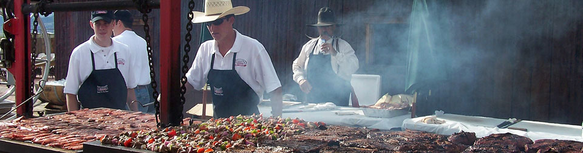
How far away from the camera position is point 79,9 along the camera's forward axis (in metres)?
3.86

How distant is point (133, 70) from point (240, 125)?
7.89 feet

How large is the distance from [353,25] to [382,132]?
498 cm

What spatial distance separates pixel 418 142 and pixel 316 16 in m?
5.70

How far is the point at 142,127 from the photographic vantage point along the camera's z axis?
143 inches

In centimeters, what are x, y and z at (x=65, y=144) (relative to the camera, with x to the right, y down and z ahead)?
(-147, 44, 303)

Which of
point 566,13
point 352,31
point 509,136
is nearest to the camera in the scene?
point 509,136

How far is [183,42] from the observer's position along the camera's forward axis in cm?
1032

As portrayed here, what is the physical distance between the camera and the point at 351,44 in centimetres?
815

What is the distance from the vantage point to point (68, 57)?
38.9ft

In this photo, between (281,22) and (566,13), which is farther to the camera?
(281,22)

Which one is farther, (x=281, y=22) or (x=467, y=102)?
(x=281, y=22)

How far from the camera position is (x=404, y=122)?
4898 mm

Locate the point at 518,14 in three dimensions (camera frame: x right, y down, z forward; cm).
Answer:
(330, -90, 674)

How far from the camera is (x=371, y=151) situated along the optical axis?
266 cm

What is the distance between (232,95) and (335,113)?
1461 millimetres

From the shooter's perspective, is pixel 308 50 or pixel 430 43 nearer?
pixel 430 43

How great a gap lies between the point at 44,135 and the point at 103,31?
178 centimetres

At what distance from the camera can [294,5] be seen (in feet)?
28.2

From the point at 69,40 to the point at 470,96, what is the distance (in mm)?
9559

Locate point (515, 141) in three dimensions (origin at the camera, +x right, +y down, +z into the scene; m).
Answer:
(1.39, 0.40, 2.87)

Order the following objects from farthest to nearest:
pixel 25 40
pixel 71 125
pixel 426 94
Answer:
pixel 426 94 > pixel 25 40 > pixel 71 125

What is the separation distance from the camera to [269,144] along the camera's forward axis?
2822 mm
